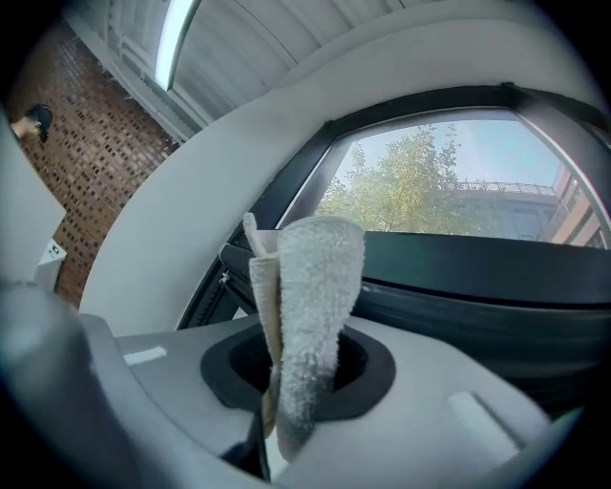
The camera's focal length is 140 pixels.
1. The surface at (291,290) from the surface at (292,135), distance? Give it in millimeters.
628
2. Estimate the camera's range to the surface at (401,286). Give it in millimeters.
105
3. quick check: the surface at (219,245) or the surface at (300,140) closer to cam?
surface at (219,245)
